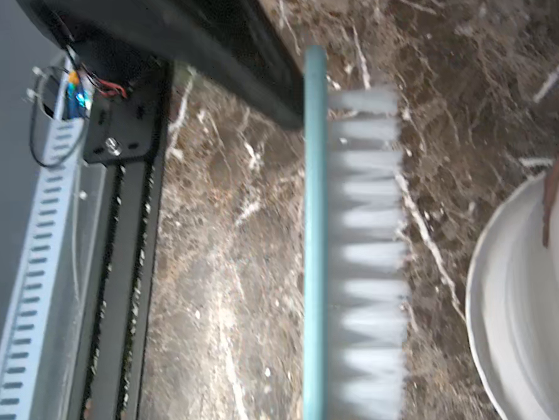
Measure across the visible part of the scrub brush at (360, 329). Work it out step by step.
Physical size ≈ 2.0 cm
Edges: (303, 329), (406, 330)
Size in pixels = sqrt((406 - 303)^2 + (330 - 329)^2) = 103 px
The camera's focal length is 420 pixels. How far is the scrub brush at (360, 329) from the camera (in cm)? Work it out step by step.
Distance from the camera = focal length * physical size / size in pixels = 420 * 2.0 / 103 = 8.2 cm
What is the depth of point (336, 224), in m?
0.082
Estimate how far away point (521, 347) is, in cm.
23.9
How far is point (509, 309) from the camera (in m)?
0.256
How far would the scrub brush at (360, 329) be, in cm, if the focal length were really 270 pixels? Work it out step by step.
Distance from the camera = focal length * physical size / size in pixels = 270 * 2.0 / 103 = 5.2 cm
